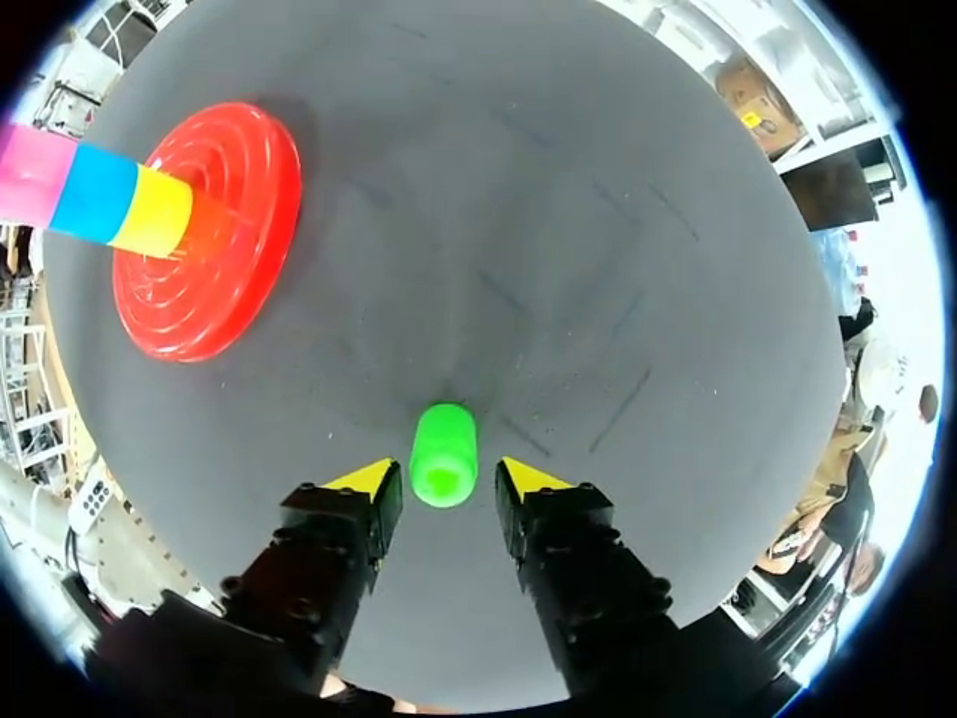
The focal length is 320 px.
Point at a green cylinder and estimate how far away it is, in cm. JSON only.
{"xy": [443, 464], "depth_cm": 10.3}
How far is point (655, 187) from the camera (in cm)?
14.7
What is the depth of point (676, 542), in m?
0.171
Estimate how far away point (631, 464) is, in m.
0.162
